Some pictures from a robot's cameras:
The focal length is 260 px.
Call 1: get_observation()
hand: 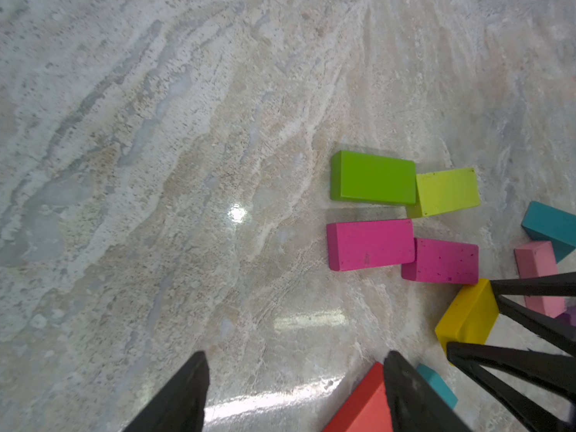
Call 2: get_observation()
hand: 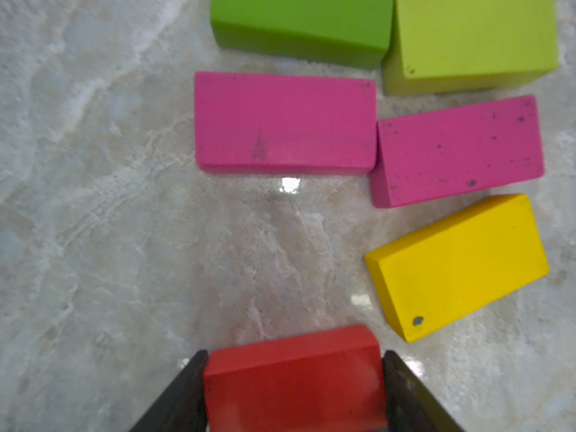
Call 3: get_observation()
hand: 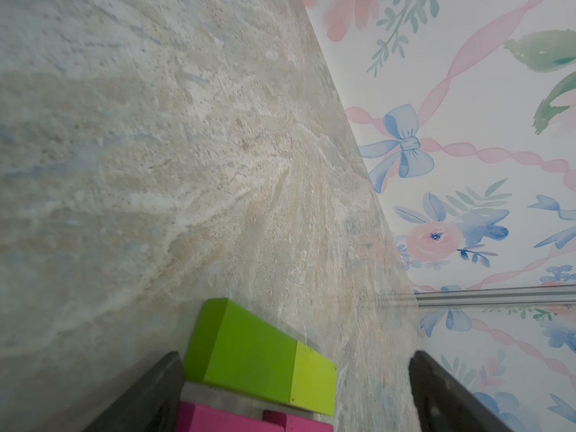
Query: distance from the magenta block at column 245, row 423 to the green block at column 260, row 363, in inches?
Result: 0.8
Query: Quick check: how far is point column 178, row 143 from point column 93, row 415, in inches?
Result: 3.8
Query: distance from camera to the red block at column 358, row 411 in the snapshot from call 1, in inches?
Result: 6.2
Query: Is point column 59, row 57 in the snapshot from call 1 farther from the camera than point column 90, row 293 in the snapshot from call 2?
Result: yes
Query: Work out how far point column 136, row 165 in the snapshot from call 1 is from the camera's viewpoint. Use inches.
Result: 5.7
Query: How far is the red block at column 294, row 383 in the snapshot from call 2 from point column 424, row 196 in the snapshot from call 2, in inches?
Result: 2.9
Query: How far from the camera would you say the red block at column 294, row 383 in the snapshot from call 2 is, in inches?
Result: 3.4
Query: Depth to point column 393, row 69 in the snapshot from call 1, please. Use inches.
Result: 7.9
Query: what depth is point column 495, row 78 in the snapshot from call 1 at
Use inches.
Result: 9.3
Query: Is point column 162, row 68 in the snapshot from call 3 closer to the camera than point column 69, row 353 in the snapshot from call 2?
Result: no
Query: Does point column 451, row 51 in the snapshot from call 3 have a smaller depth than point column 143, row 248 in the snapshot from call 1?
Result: no
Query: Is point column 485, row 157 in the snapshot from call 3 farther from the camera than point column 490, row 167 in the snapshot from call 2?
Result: yes
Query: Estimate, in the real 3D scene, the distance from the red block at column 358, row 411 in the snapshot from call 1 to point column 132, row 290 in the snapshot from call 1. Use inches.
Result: 5.8
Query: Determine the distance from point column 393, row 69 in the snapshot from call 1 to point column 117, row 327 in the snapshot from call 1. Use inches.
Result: 9.6
